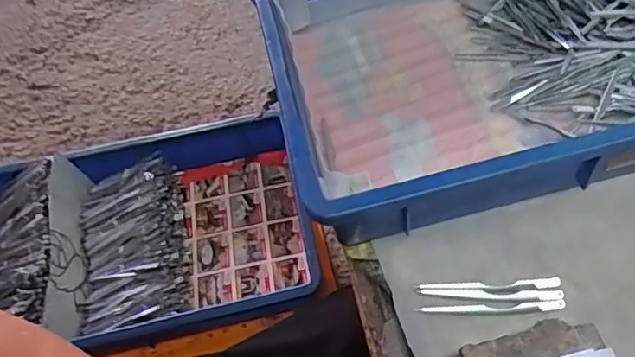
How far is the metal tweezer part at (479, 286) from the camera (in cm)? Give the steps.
Edges: (418, 291), (561, 283)
Actual span: about 10.7 cm
Span in the image = sqrt((561 - 418)^2 + (291 - 283)^2) = 143 px
Focal length: about 560 px
Depth = focal length * actual span / span in the image = 560 * 10.7 / 143 = 41.9 cm
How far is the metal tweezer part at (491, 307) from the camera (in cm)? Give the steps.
Edges: (417, 311), (565, 305)
Actual span: about 10.9 cm
Span in the image = sqrt((565 - 417)^2 + (311 - 305)^2) = 148 px
Depth = focal length * actual span / span in the image = 560 * 10.9 / 148 = 41.2 cm
